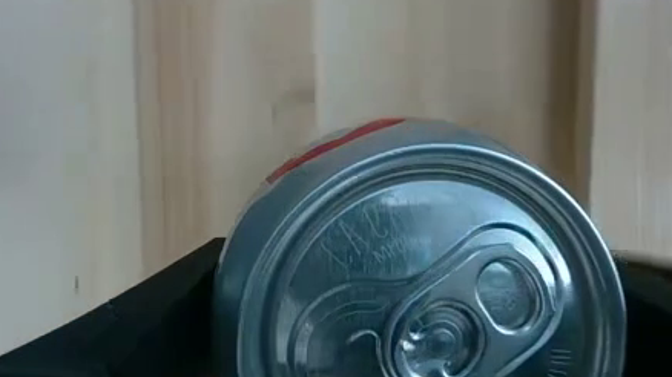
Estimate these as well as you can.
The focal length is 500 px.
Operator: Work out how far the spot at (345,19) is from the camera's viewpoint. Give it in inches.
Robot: about 8.5 inches
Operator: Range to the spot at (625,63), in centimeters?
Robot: about 18.2 centimeters
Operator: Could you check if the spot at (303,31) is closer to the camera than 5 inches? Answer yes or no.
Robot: no
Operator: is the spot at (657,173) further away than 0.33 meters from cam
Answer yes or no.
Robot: no
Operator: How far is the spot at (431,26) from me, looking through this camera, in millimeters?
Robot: about 220 millimeters
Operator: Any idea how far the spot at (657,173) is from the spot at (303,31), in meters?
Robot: about 0.152 meters
